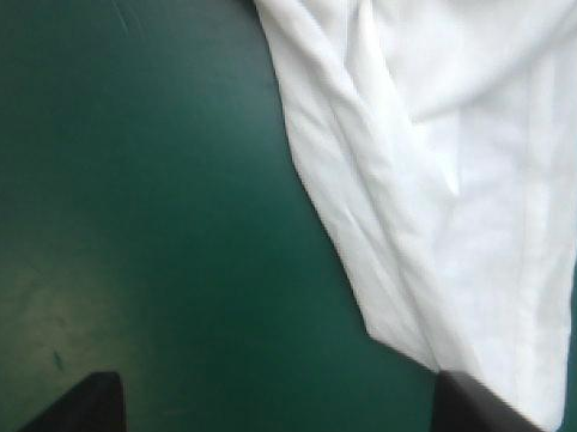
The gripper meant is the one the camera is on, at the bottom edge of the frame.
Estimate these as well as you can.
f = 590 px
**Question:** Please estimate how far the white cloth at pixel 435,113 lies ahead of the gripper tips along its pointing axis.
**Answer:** approx. 0.125 m

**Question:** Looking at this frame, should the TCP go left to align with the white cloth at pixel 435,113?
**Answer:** no

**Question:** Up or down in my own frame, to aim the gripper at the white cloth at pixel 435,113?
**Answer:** up

